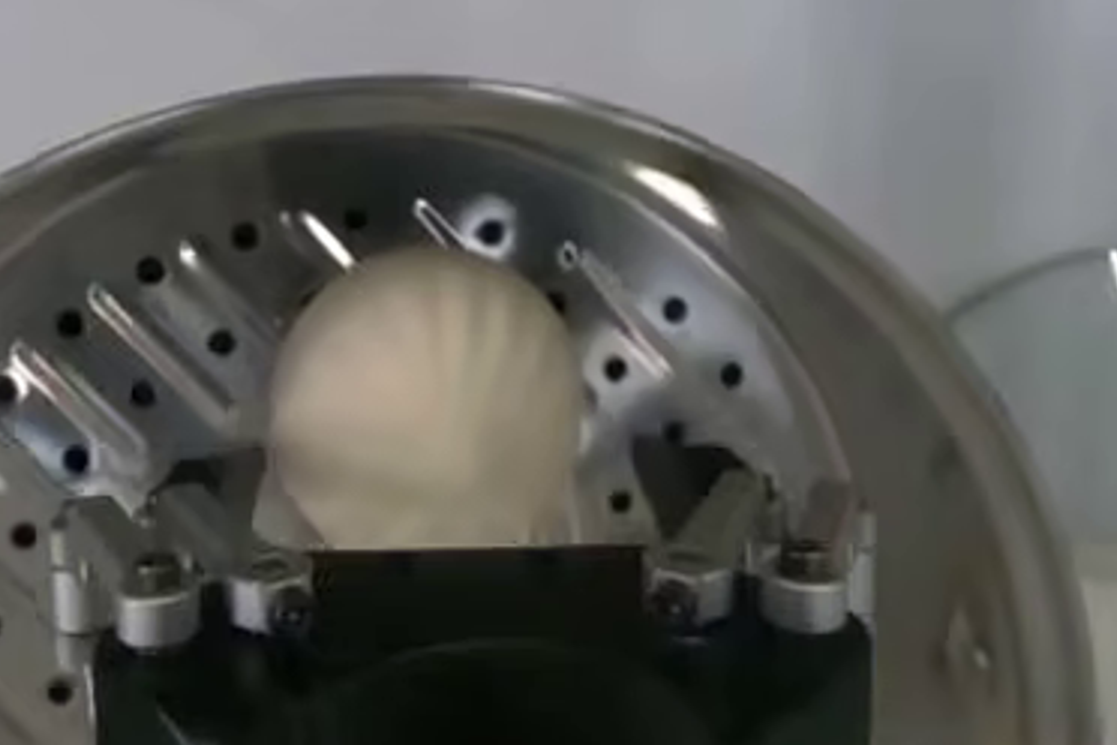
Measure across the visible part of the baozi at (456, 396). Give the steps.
True size ≈ 7.1 cm
Edge pixels: (271, 396), (584, 396)
Apparent size = 584 − 271 = 313 px
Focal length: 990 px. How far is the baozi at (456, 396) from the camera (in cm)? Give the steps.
Depth = focal length × true size / apparent size = 990 × 7.1 / 313 = 22.5 cm
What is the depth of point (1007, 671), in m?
0.221
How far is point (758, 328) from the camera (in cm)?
26.6
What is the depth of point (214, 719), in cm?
12.8
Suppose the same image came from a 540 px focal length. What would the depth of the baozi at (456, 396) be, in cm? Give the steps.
Depth = focal length × true size / apparent size = 540 × 7.1 / 313 = 12.2 cm
